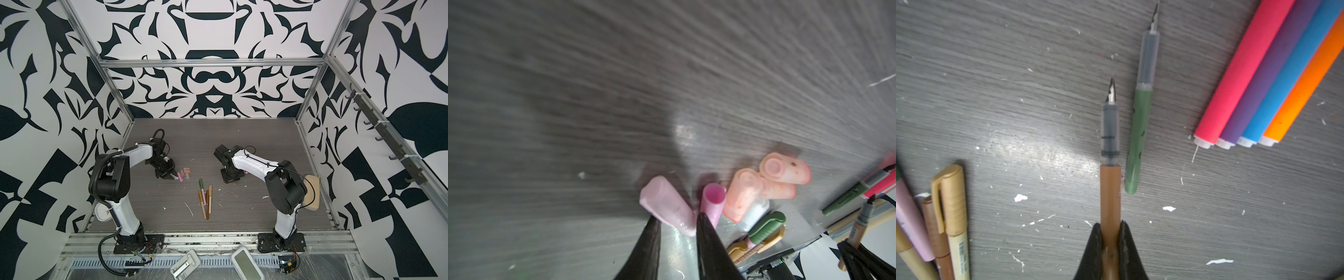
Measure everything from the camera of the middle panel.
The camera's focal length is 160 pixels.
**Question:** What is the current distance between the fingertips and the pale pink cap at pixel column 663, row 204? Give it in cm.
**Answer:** 2.6 centimeters

